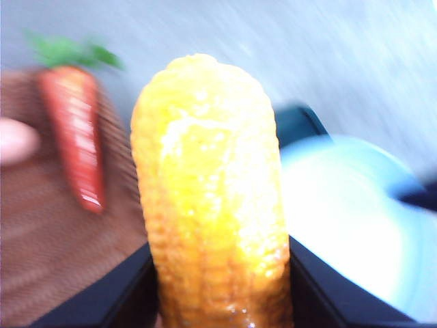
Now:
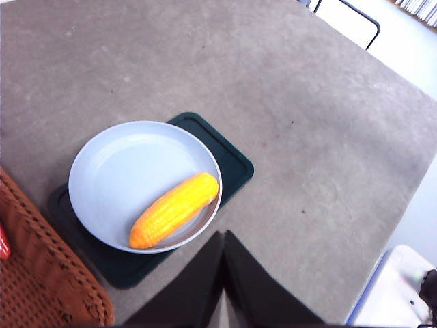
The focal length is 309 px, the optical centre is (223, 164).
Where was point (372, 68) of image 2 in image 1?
out of view
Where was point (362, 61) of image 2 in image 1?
out of view
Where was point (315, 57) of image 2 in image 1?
out of view
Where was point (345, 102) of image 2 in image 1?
out of view
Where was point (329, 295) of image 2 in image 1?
out of view
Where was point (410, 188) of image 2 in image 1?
out of view
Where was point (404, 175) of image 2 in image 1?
out of view
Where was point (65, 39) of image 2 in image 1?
out of view
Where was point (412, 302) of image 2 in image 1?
out of view
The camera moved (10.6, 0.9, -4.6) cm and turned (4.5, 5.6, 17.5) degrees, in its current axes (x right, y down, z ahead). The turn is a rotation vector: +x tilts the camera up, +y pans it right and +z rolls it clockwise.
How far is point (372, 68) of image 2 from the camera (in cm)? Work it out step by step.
Same point in image 1: out of view, so can't triangulate
Depth by eye ≈ 77.8 cm
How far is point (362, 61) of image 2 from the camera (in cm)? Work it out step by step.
Same point in image 1: out of view, so can't triangulate
Depth by eye ≈ 78.6 cm
